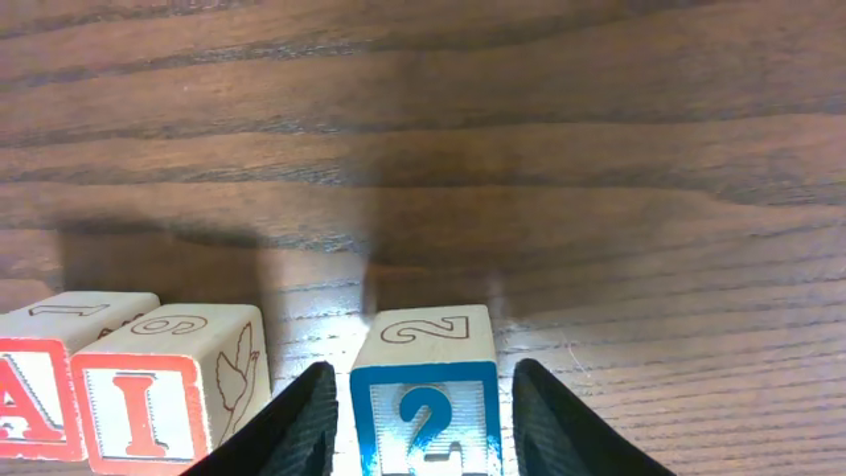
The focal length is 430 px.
Operator: What move do the gripper fingers need, in their own frame, to reach the block at [424, 388]? [cm] A rough figure will do. Spell it out.
Robot: Right zero centimetres, up one centimetre and back one centimetre.
